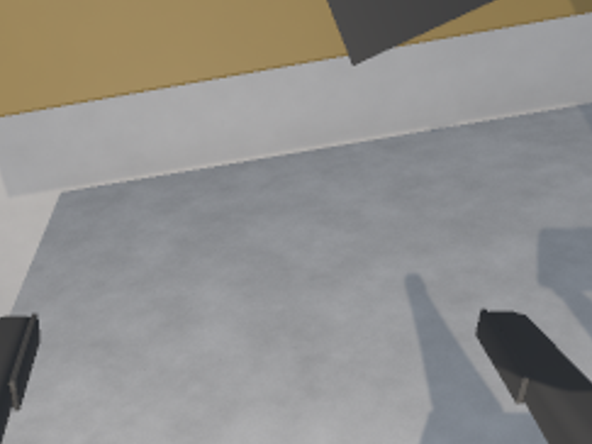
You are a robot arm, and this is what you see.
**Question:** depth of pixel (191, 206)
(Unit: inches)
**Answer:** Pixel (191, 206) sits about 39.0 in away.

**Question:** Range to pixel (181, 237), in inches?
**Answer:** 35.8 in or so.

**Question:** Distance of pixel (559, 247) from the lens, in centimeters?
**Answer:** Pixel (559, 247) sits about 79.3 cm away.

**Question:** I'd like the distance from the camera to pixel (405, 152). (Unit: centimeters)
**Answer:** Around 106.6 cm.

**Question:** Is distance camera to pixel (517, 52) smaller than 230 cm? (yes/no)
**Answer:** yes

